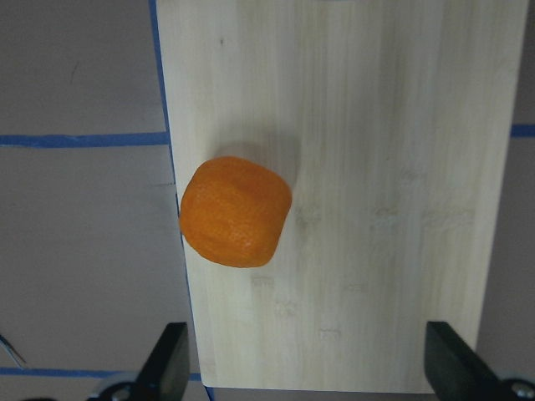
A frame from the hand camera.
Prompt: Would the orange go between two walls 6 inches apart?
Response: Yes.

